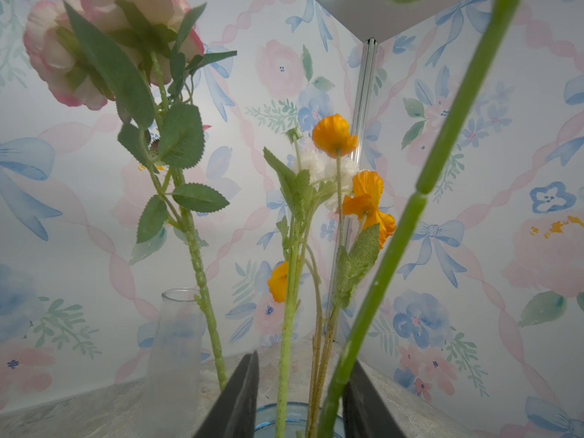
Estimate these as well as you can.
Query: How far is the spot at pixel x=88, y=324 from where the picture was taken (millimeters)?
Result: about 461 millimeters
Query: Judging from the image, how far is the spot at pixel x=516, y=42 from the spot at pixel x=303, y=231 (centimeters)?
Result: about 68.7 centimeters
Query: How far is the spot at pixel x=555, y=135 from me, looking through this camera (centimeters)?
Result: about 47.0 centimeters
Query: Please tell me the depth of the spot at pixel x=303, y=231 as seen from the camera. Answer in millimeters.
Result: about 225 millimeters
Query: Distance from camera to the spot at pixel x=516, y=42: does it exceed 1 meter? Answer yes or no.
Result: no
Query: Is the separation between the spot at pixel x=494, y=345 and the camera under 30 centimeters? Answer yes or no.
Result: no
